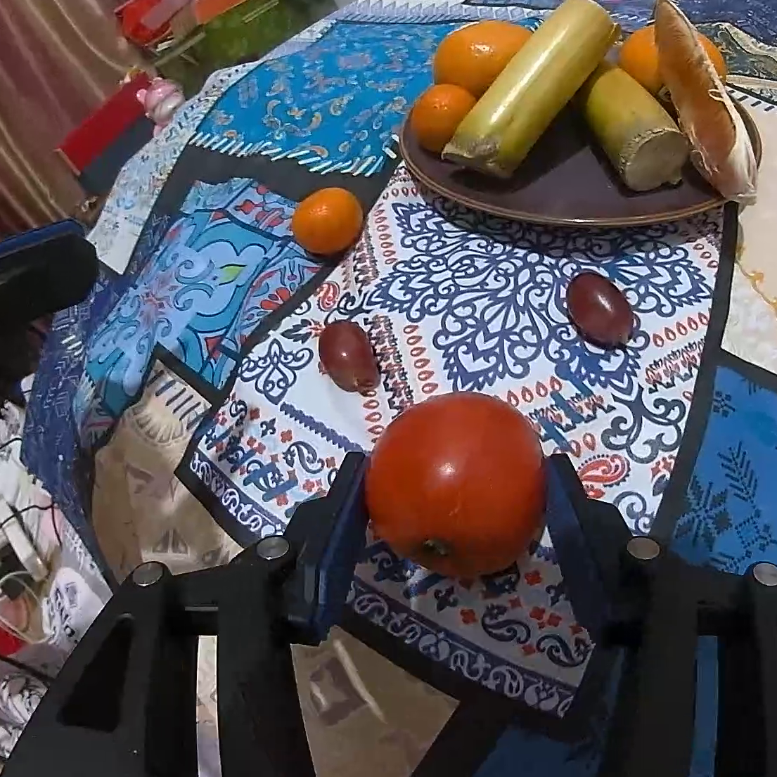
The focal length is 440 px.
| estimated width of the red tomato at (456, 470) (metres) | 0.04 |
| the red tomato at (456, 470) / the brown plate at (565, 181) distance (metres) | 0.15 |
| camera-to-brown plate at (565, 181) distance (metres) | 0.18 |
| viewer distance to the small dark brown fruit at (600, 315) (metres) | 0.14 |
